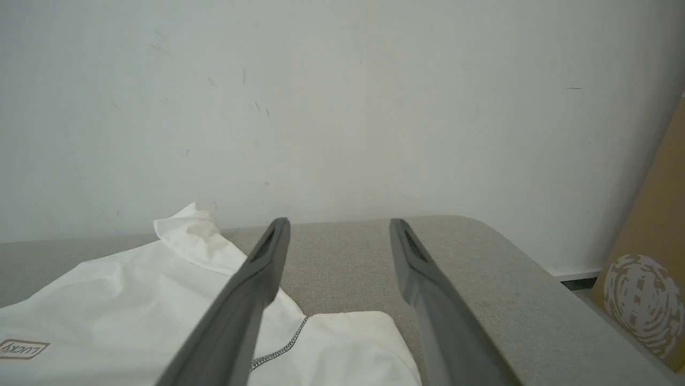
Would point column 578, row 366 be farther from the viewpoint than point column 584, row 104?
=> nope
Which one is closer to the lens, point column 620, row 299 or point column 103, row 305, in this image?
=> point column 103, row 305
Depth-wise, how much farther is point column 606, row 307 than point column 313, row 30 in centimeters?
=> ~21.7cm
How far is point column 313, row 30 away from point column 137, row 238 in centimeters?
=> ~48.0cm
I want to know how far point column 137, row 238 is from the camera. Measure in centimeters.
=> ~45.4cm
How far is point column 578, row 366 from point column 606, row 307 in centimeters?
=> ~69.1cm
